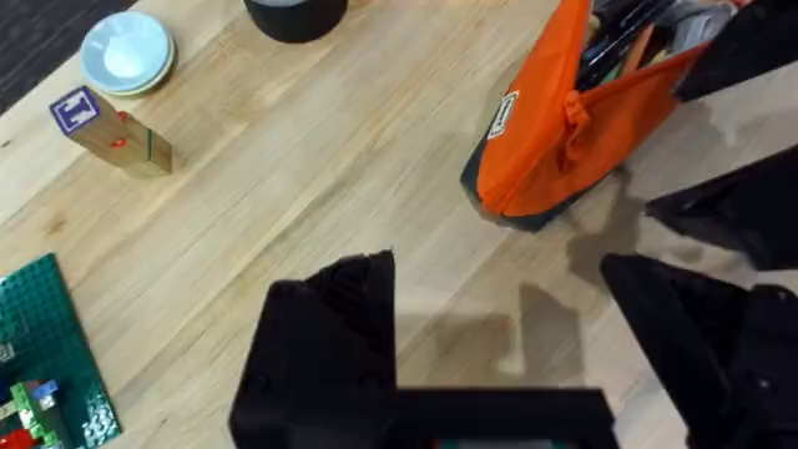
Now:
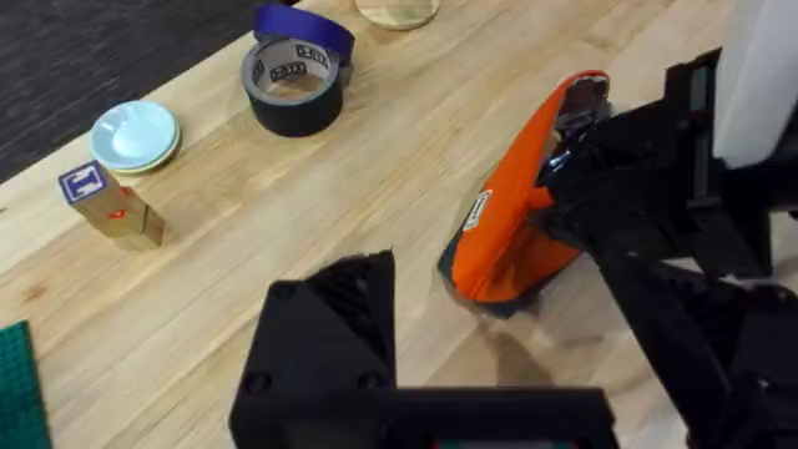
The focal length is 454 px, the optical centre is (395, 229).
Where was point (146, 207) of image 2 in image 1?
[149, 132]
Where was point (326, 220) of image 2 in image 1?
[338, 135]
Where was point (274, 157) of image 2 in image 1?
[278, 68]
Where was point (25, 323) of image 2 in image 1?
[52, 256]
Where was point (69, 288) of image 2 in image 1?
[87, 219]
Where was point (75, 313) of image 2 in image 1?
[97, 244]
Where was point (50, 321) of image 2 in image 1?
[75, 252]
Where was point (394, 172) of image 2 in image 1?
[410, 77]
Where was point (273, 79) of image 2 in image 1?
out of view
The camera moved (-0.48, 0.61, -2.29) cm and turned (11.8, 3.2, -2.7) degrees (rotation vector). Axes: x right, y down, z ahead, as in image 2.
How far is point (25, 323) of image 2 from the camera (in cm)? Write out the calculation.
In image 1: (52, 256)
Lens distortion: small
Without the rotation = (52, 256) rotated by (-11.8, -3.2, 2.7) degrees = (-5, 337)
Shift in x = -5 - 25 = -30 px
Pixels from centre = -5 - 395 = -400 px
Depth = (focal length * move right - pixels from centre * move ahead) / shift = (454 * (-0.48) - (-400) * (-2.29)) / (-30) = (-217.92 - 916) / (-30) = -1133.92 / (-30) = 37.8 cm
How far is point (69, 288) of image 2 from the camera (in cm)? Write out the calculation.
In image 1: (87, 219)
Lens distortion: small
Without the rotation = (87, 219) rotated by (-11.8, -3.2, 2.7) degrees = (42, 299)
Shift in x = 42 - 69 = -27 px
Pixels from centre = 42 - 395 = -353 px
Depth = (focal length * move right - pixels from centre * move ahead) / shift = (454 * (-0.48) - (-353) * (-2.29)) / (-27) = (-217.92 - 808.37) / (-27) = -1026.29 / (-27) = 38.0 cm
